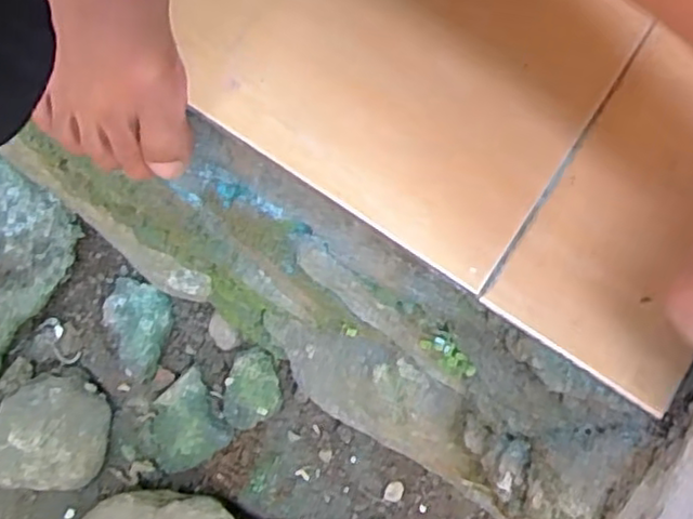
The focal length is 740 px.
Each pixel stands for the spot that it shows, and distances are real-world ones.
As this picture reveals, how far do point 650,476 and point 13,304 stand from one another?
0.627m

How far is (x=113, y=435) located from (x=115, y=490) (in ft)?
0.197

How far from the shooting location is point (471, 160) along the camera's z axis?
1.338ft

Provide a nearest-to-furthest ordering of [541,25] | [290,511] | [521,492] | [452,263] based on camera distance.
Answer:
1. [452,263]
2. [541,25]
3. [521,492]
4. [290,511]

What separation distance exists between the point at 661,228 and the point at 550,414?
0.412 ft

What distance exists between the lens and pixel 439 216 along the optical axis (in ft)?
1.312

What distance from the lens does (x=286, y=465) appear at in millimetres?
778

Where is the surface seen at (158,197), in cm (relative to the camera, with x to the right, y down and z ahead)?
(-13.8, -4.6, 53.7)

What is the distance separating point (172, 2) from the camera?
402 mm

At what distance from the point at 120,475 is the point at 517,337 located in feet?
1.757

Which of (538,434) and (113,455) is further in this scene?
(113,455)

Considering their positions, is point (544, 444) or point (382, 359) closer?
point (544, 444)

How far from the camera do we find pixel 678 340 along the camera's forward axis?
15.56 inches

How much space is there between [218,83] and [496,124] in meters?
0.157

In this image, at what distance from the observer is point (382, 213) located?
399 millimetres

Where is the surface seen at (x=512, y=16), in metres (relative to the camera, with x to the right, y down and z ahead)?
(0.098, -0.144, 0.441)

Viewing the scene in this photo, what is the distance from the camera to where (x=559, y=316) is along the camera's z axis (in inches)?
15.66

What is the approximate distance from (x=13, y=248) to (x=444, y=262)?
1.734ft

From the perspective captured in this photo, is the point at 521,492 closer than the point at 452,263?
No

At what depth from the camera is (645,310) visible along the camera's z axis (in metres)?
0.399

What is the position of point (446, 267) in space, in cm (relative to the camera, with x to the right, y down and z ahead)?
(5.3, 0.4, 39.5)

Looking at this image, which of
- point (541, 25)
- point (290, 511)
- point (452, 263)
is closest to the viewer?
point (452, 263)

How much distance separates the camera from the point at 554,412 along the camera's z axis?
0.442 metres
